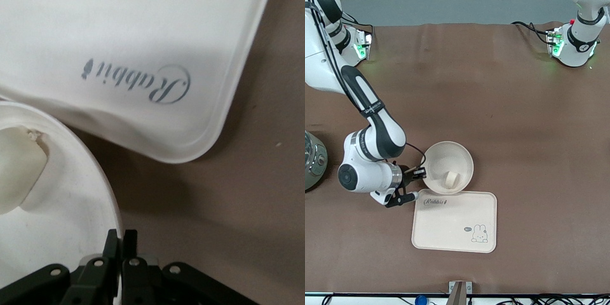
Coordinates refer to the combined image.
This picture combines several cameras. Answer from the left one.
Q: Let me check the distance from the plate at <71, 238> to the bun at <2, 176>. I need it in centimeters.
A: 7.1 cm
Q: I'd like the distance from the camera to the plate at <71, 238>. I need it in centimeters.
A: 19.2 cm
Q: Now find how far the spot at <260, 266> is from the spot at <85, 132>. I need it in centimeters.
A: 16.9 cm
